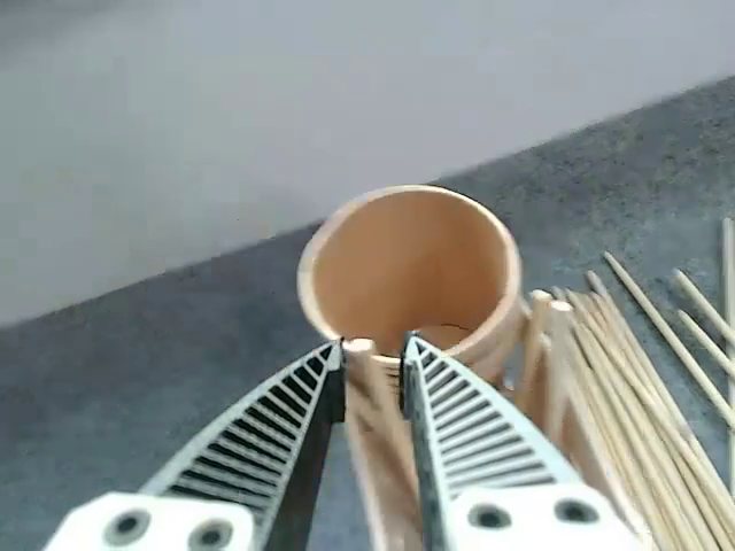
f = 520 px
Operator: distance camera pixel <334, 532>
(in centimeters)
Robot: Roughly 30.7 centimeters from the viewpoint.
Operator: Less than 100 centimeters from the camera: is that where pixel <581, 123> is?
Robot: Yes
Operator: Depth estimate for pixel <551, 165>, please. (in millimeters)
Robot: Pixel <551, 165> sits about 445 millimeters away.
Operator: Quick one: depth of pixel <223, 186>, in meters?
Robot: The depth is 0.435 meters.
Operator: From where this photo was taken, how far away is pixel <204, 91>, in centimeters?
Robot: Close to 37.3 centimeters.
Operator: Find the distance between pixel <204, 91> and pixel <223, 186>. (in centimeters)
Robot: Approximately 8.5 centimeters.
